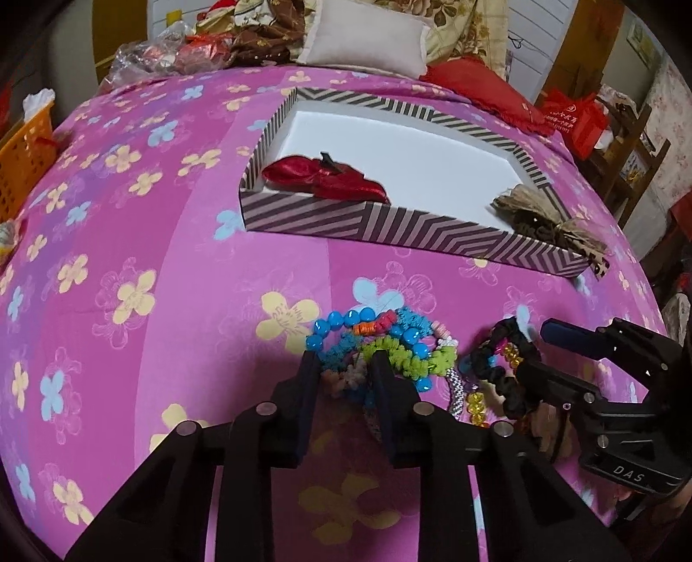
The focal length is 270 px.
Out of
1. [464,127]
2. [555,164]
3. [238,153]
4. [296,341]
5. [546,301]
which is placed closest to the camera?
[296,341]

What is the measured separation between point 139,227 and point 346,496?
23.2 centimetres

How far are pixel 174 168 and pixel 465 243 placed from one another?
0.882 feet

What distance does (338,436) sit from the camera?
0.385 ft

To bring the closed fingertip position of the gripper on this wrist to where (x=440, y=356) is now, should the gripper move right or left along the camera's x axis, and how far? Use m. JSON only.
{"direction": "right", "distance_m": 0.049}

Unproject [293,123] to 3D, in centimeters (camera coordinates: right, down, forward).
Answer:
(-6.1, -19.2, 26.0)

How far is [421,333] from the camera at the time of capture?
0.462ft

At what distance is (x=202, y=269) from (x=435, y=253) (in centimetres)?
16.3

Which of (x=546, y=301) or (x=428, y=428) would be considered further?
(x=546, y=301)

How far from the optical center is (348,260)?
17.3cm

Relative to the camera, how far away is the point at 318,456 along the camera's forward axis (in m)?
0.111

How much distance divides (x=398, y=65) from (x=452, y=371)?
0.856m

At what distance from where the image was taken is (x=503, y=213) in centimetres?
23.8

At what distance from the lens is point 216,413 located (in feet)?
0.369

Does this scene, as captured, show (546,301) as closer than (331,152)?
Yes

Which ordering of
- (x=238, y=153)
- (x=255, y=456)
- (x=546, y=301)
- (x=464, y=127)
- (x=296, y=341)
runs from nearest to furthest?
(x=255, y=456)
(x=296, y=341)
(x=546, y=301)
(x=238, y=153)
(x=464, y=127)

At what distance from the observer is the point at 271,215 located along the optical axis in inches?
6.24

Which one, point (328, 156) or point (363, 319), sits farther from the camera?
point (328, 156)

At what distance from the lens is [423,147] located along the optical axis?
0.276m

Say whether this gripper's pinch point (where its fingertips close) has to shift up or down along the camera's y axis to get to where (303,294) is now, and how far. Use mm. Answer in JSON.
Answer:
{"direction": "up", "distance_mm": 32}

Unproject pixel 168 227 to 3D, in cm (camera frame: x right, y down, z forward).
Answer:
(-13.6, -4.8, 16.5)

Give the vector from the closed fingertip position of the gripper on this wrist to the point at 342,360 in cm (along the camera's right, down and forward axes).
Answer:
(-0.2, 0.1, 0.0)

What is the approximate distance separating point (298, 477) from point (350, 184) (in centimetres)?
15.6

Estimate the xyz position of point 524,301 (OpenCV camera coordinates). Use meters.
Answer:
(0.146, 0.009, 0.183)

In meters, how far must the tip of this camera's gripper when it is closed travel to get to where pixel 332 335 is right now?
0.018

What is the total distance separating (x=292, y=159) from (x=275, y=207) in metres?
0.063

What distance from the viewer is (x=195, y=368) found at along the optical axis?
12.2 cm
